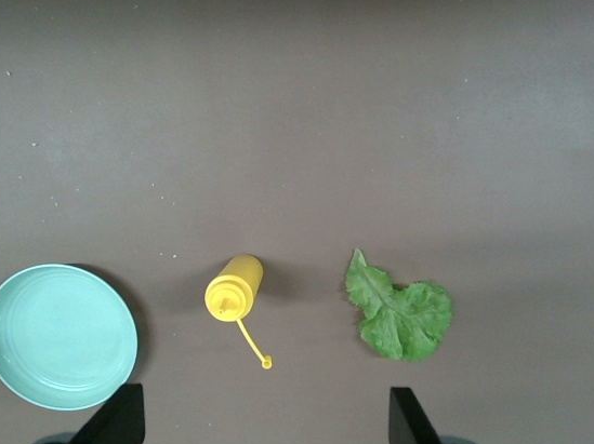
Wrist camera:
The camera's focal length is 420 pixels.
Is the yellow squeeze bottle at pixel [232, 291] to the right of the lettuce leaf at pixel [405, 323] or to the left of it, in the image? left
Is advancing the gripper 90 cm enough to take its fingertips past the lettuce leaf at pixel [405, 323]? yes
